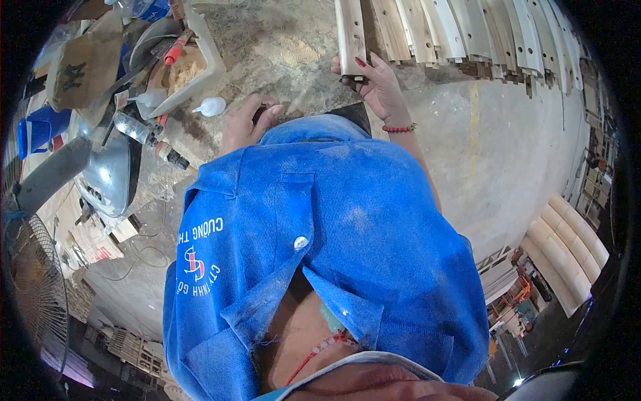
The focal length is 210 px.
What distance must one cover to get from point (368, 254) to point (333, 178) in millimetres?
65

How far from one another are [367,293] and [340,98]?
331 mm

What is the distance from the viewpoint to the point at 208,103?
0.887ft

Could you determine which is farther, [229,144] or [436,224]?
[229,144]

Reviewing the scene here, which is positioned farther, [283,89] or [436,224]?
[283,89]

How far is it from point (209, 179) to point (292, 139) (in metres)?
0.14

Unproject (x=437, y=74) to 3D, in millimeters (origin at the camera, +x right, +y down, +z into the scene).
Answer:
(261, -280, 311)

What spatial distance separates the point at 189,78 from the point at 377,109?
326 mm

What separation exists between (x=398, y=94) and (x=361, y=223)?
258 millimetres

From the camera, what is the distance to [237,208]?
0.510 feet

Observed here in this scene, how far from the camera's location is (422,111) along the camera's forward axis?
48.31 inches

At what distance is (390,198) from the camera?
0.15m

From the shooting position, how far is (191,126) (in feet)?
1.10

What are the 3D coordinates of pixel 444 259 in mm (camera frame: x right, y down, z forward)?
(111, 45, 147)

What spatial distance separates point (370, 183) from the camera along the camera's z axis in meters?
0.16

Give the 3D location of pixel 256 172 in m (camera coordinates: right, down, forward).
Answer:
(-0.050, -0.028, 0.166)

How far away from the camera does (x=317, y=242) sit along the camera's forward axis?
0.482 ft

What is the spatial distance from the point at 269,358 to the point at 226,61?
1.420 ft

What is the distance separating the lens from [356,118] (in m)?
0.47

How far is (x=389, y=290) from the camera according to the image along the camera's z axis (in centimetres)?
13.4
